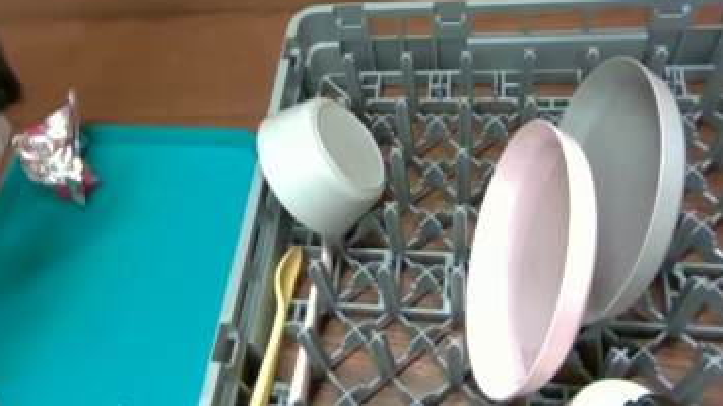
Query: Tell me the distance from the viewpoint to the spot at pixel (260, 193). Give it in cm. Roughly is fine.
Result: 53 centimeters, roughly.
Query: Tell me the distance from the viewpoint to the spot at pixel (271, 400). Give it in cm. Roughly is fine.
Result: 52 centimeters, roughly.
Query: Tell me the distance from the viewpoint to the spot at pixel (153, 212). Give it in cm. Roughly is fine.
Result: 65 centimeters, roughly.
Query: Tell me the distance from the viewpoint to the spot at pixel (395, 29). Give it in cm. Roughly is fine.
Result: 64 centimeters, roughly.
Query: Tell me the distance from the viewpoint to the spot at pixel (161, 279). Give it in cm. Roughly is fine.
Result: 61 centimeters, roughly.
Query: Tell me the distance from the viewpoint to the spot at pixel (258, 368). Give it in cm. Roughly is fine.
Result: 52 centimeters, roughly.
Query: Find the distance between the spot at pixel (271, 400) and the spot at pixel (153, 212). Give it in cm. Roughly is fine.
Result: Straight line: 24 centimeters.
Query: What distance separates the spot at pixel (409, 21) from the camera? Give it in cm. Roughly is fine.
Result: Somewhere near 63 centimeters.
